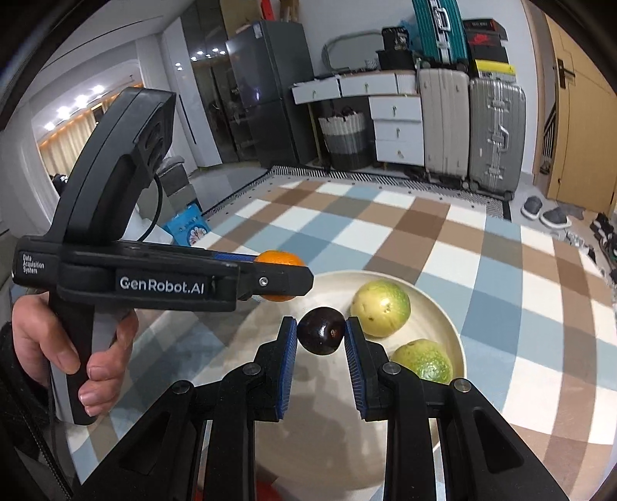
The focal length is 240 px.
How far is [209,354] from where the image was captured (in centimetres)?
22.3

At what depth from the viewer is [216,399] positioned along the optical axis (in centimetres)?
6.5

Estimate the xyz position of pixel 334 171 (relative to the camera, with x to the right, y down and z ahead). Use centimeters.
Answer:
(11.5, -75.8, 176.5)

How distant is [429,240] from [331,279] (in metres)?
0.155

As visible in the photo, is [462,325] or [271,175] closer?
[462,325]

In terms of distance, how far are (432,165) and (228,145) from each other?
225.9cm

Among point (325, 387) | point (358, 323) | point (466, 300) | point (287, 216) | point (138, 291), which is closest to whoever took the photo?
point (138, 291)

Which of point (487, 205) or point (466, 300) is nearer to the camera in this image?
point (466, 300)

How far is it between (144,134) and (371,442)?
233 mm

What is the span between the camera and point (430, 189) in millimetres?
1336

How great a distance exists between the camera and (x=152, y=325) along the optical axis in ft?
0.878

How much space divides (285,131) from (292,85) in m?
0.437

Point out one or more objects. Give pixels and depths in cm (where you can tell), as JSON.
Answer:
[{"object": "orange", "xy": [280, 259]}, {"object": "dark plum", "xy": [321, 330], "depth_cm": 11.8}]

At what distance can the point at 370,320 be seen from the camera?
0.180 meters

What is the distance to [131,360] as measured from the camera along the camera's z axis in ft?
0.736

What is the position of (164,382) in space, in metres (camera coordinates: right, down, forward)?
(-0.174, 0.129, 0.200)

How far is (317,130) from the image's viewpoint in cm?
176.6

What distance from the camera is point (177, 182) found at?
146.4cm
